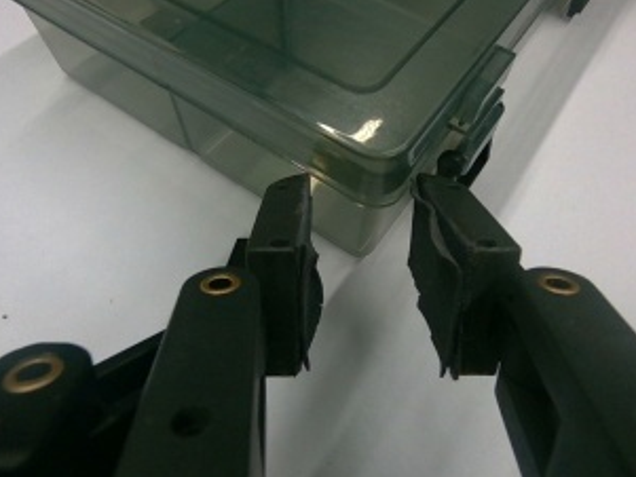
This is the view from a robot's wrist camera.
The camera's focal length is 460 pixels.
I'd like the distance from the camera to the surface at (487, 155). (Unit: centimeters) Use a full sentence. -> Seen from the camera, the surface at (487, 155) lies at a depth of 13.0 cm.
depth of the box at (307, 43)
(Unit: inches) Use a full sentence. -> Seen from the camera, the box at (307, 43) lies at a depth of 4.1 in.
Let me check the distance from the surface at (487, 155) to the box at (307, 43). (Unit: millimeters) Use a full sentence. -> In the real scene, the surface at (487, 155) and the box at (307, 43) are separated by 61 mm, point to point.
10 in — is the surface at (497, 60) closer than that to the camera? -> Yes.
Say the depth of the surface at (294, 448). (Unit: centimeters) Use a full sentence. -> The surface at (294, 448) sits 10.3 cm from the camera.
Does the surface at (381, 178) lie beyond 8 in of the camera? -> No.
